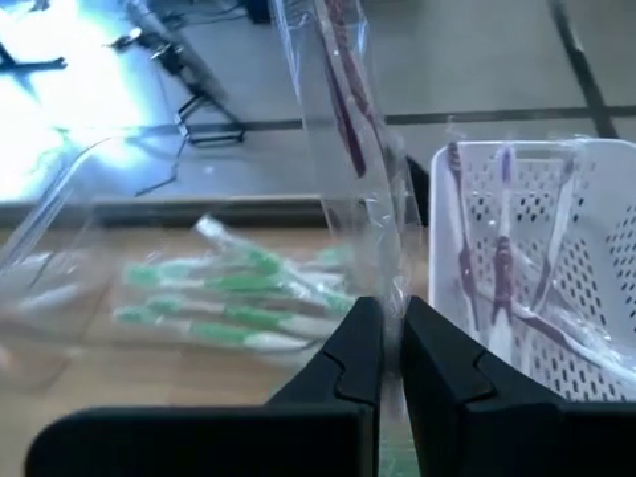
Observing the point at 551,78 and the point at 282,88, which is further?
the point at 282,88

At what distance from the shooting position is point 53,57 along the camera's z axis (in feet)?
9.168

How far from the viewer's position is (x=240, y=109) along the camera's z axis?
207.8 cm

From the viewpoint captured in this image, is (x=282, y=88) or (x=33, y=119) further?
(x=33, y=119)

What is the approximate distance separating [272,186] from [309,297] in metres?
1.430

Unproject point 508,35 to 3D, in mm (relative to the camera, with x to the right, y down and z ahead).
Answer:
(964, -1033, 2092)

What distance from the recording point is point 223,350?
0.326 metres

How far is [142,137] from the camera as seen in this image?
2.091 meters

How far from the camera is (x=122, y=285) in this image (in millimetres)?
388

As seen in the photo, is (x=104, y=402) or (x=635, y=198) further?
(x=104, y=402)

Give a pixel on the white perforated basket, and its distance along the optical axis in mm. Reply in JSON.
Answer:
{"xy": [584, 252], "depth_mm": 326}

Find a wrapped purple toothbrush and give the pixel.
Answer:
(343, 119)

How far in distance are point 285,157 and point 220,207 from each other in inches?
56.84

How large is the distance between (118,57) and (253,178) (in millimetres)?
1565

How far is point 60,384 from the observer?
33.9 cm

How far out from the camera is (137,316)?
0.358 metres

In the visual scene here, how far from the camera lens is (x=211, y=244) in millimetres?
391

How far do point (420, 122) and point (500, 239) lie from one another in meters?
1.606

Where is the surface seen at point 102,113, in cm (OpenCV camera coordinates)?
(-110.5, -64.6, 229.6)
